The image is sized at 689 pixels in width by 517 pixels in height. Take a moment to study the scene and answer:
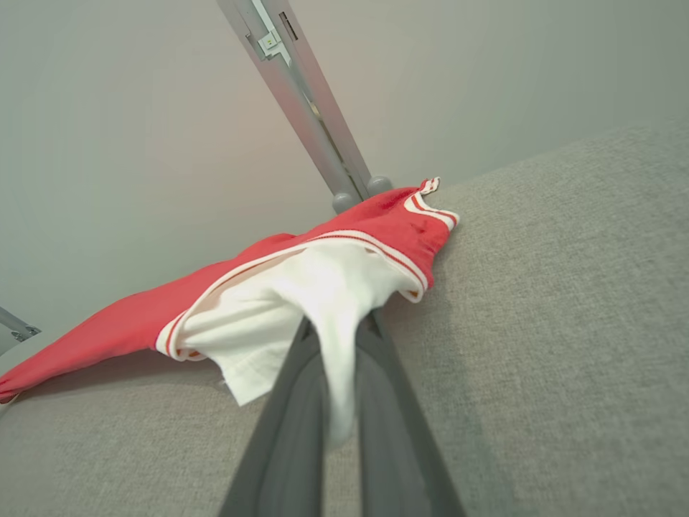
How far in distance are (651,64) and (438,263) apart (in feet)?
1.614

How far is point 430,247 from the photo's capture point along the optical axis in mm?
197

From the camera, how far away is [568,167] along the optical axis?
0.752 ft

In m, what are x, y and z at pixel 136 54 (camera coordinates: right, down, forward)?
(-0.285, -0.280, 0.465)

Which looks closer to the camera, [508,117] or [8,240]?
[508,117]

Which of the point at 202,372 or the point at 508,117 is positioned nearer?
the point at 202,372

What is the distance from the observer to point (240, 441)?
0.173 meters

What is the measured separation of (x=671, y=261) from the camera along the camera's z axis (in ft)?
0.500

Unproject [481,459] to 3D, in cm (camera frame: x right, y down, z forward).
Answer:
(4.9, 7.2, 12.8)

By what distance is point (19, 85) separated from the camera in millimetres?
493

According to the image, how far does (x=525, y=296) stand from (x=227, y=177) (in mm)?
528

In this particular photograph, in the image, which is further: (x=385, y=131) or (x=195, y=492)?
(x=385, y=131)

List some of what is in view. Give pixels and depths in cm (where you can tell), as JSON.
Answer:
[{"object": "metal rail", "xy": [300, 92], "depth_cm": 50.0}, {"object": "white sleeve", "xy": [300, 302]}]

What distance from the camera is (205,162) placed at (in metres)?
0.572

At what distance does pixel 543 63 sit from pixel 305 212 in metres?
0.407

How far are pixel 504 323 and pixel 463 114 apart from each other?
433 millimetres

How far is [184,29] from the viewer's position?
1.462 ft

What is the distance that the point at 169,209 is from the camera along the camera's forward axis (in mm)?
636
